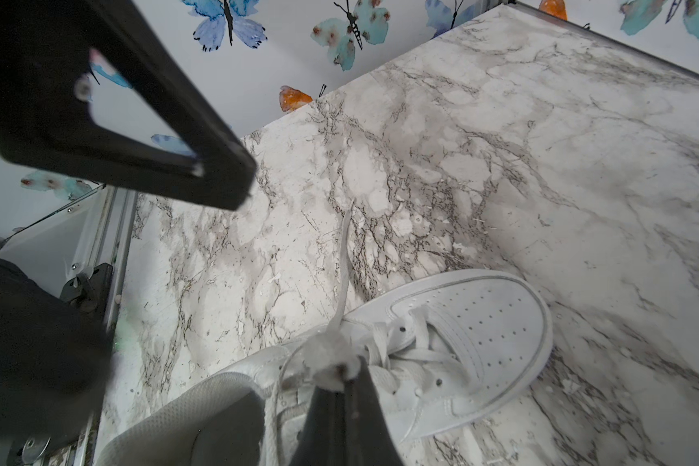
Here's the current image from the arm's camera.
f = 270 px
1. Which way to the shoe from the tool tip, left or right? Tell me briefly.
The answer is right.
